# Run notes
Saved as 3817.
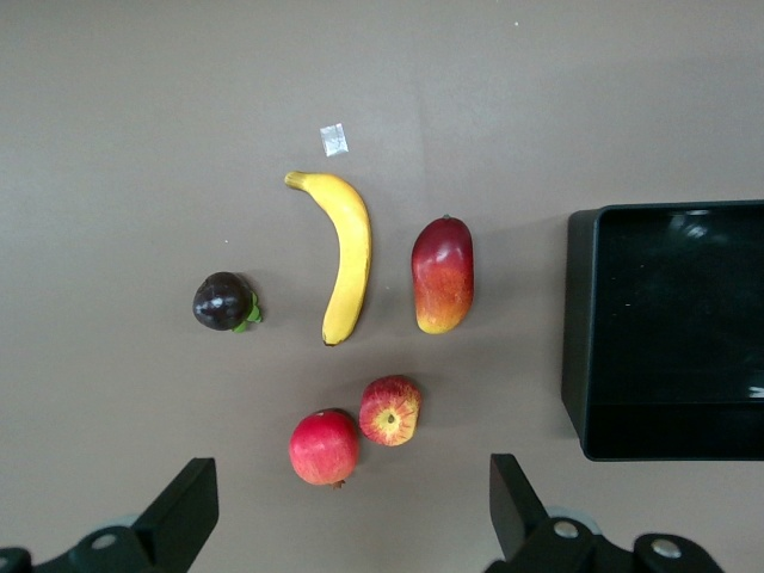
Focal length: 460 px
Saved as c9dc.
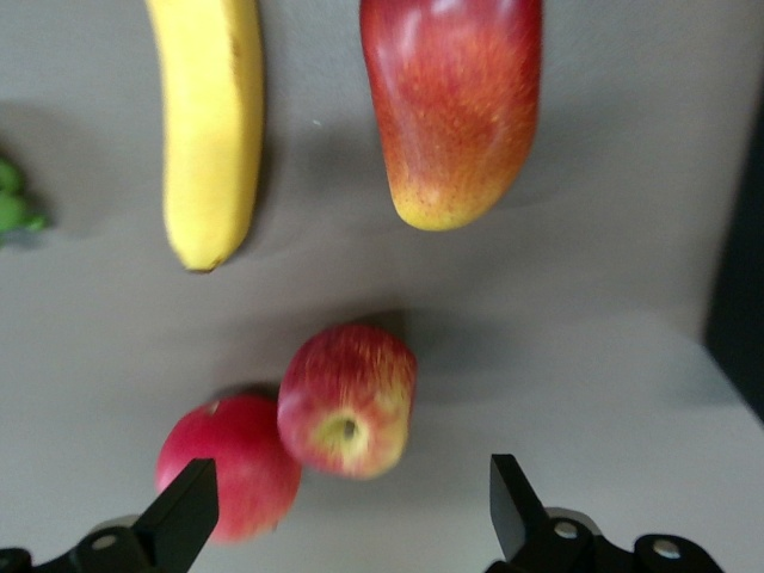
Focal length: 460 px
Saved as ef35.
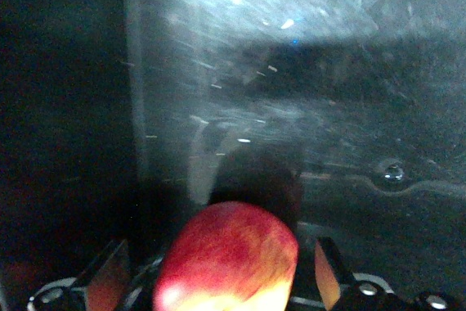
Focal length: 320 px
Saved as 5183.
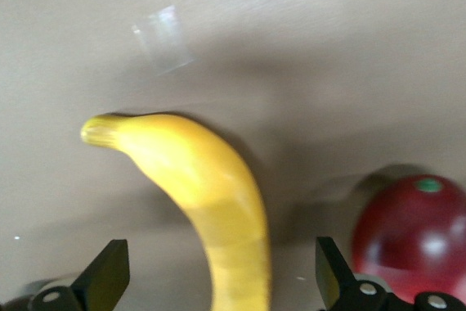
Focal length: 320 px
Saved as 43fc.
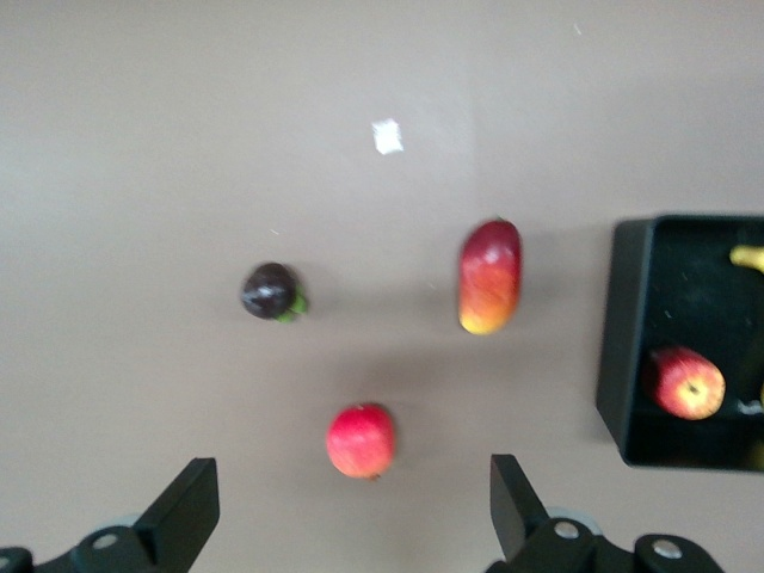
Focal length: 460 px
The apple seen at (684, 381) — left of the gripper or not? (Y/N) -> N
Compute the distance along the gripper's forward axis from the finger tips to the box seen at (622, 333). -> Something like 29.7 centimeters.
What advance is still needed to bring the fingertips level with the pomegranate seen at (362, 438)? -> Around 31.5 centimeters forward.
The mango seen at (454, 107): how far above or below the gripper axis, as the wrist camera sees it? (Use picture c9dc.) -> Jog 12.4 centimeters up.
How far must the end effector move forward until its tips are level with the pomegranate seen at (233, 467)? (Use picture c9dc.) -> 6.4 centimeters ahead.
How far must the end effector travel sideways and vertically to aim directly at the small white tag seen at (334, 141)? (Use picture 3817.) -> The move is 4.4 centimeters left and 19.1 centimeters up.
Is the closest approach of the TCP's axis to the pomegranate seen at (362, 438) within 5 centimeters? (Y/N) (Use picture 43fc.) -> N
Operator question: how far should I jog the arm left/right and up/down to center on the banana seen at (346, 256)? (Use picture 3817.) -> 3.0 centimeters left and 7.1 centimeters up to line up with the banana seen at (346, 256).
